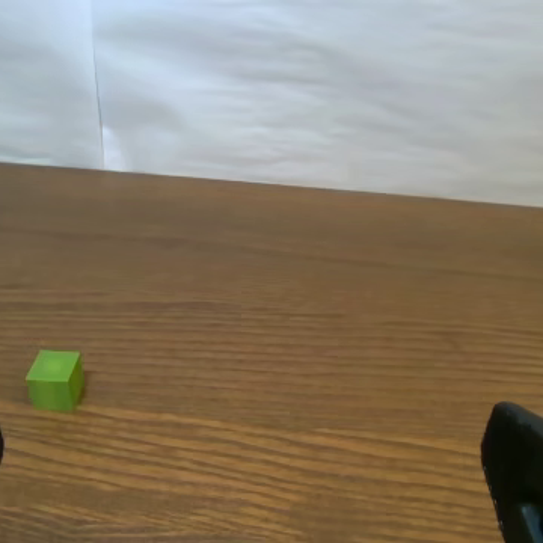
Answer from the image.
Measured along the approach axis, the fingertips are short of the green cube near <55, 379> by 16.3cm.
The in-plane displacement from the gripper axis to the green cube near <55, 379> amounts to 11.7cm to the left and 12.6cm down.
